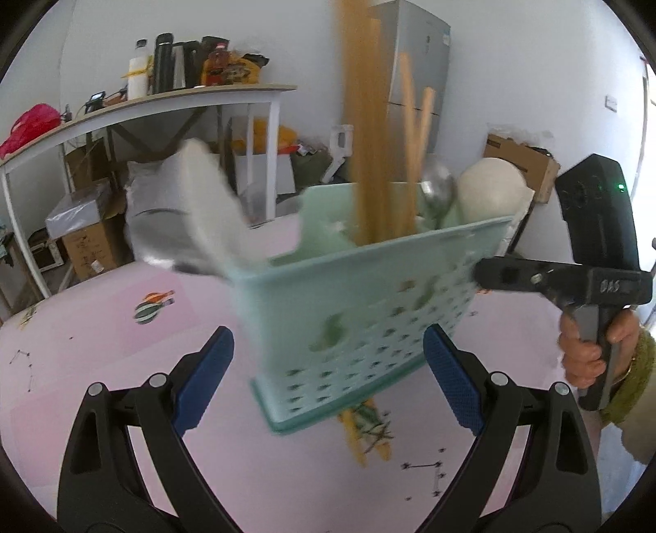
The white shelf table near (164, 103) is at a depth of 479 mm.
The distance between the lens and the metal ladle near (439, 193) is 169 mm.
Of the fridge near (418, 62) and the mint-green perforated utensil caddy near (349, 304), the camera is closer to the mint-green perforated utensil caddy.
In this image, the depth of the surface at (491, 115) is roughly 1390 mm.
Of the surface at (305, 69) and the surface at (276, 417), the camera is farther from the surface at (305, 69).
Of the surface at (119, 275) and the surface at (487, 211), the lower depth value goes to the surface at (487, 211).
